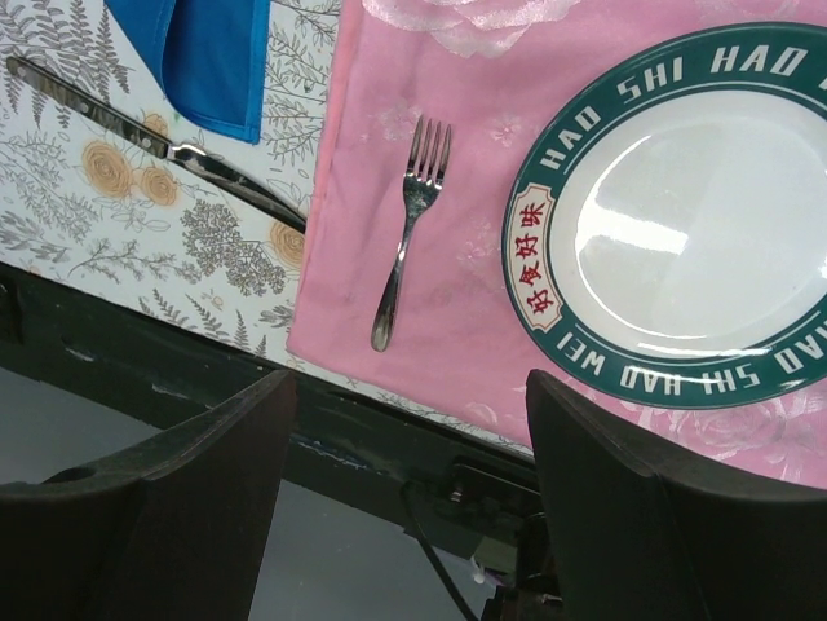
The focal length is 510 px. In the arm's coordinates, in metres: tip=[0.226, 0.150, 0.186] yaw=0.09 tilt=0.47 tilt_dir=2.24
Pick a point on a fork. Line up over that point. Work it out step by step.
Fork: pixel (427, 171)
Spot straight below the gripper: (490, 217)
Gap right in the image ≈ -0.038 m
Gap up in the image ≈ 0.024 m
Image right, in the arm's axes = (cos(yaw), sin(yaw)) = (cos(0.09), sin(0.09)) = (0.996, 0.090)
Image up, in the arm's axes = (-sin(yaw), cos(yaw)) = (-0.090, 0.996)
Move = gap right × image right + gap up × image up = -0.038 × (0.996, 0.090) + 0.024 × (-0.090, 0.996) = (-0.040, 0.020) m
Goal = tip + move = (0.226, 0.150) + (-0.040, 0.020) = (0.186, 0.170) m
Distance to move = √((-0.040)² + 0.020²) = 0.045 m
Already lined up (within 0.02 m)? 0.045 ≥ 0.02, so no
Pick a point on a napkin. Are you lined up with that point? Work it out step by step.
Napkin: pixel (489, 67)
Spot straight below the gripper: (490, 217)
Gap right in the image ≈ -0.006 m
Gap up in the image ≈ 0.079 m
Image right, in the arm's axes = (cos(yaw), sin(yaw)) = (cos(0.09), sin(0.09)) = (0.996, 0.090)
Image up, in the arm's axes = (-sin(yaw), cos(yaw)) = (-0.090, 0.996)
Move = gap right × image right + gap up × image up = -0.006 × (0.996, 0.090) + 0.079 × (-0.090, 0.996) = (-0.013, 0.078) m
Goal = tip + move = (0.226, 0.150) + (-0.013, 0.078) = (0.213, 0.228) m
Distance to move = √((-0.013)² + 0.078²) = 0.079 m
Lined up (within 0.02 m)? 0.079 ≥ 0.02, so no
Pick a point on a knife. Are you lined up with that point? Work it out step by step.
Knife: pixel (188, 155)
Spot straight below the gripper: (490, 217)
Gap right in the image ≈ -0.197 m
Gap up in the image ≈ 0.026 m
Image right, in the arm's axes = (cos(yaw), sin(yaw)) = (cos(0.09), sin(0.09)) = (0.996, 0.090)
Image up, in the arm's axes = (-sin(yaw), cos(yaw)) = (-0.090, 0.996)
Move = gap right × image right + gap up × image up = -0.197 × (0.996, 0.090) + 0.026 × (-0.090, 0.996) = (-0.199, 0.008) m
Goal = tip + move = (0.226, 0.150) + (-0.199, 0.008) = (0.027, 0.158) m
Distance to move = √((-0.199)² + 0.008²) = 0.199 m
Lined up (within 0.02 m)? 0.199 ≥ 0.02, so no
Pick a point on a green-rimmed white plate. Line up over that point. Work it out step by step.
Green-rimmed white plate: pixel (664, 232)
Spot straight below the gripper: (490, 217)
Gap right in the image ≈ 0.094 m
Gap up in the image ≈ 0.001 m
Image right, in the arm's axes = (cos(yaw), sin(yaw)) = (cos(0.09), sin(0.09)) = (0.996, 0.090)
Image up, in the arm's axes = (-sin(yaw), cos(yaw)) = (-0.090, 0.996)
Move = gap right × image right + gap up × image up = 0.094 × (0.996, 0.090) + 0.001 × (-0.090, 0.996) = (0.094, 0.009) m
Goal = tip + move = (0.226, 0.150) + (0.094, 0.009) = (0.320, 0.159) m
Distance to move = √(0.094² + 0.009²) = 0.094 m
Already lined up (within 0.02 m)? 0.094 ≥ 0.02, so no
